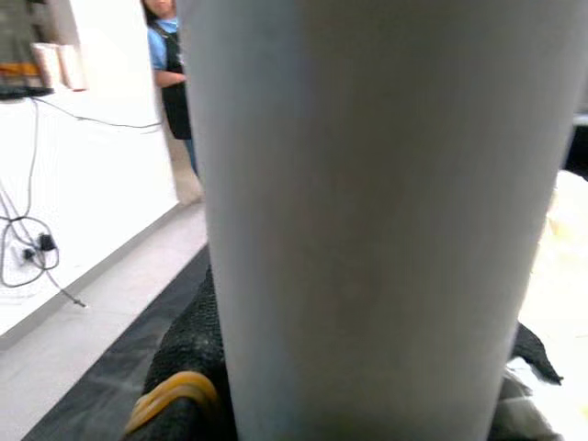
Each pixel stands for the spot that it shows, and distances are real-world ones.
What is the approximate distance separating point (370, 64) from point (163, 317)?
1.061ft

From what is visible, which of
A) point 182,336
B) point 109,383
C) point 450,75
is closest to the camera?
point 450,75

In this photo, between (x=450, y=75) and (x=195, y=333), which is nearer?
(x=450, y=75)

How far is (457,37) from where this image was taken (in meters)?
0.038

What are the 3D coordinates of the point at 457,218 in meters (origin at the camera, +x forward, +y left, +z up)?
(0.045, -0.020, 0.000)

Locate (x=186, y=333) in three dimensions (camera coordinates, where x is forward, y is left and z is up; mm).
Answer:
(68, 18, -22)

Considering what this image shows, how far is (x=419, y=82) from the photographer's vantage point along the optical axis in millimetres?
40

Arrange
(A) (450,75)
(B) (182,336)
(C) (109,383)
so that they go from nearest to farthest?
(A) (450,75)
(B) (182,336)
(C) (109,383)

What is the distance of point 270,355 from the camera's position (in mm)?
56

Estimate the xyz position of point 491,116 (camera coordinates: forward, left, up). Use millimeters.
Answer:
(41, -23, 11)

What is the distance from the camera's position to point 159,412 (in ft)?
0.198

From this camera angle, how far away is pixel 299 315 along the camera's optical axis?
0.169 ft

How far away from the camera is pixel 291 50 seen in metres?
0.041

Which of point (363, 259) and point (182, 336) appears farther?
point (182, 336)

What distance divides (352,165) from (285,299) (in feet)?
0.068

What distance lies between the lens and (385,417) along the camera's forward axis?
2.20 inches

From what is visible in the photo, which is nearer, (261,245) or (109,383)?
(261,245)

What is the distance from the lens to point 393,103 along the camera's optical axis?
0.132 ft

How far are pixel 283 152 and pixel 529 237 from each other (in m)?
0.036

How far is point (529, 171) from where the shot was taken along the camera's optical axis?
4.5cm

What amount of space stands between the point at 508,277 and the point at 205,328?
51 millimetres

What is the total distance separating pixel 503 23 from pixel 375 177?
0.020 meters
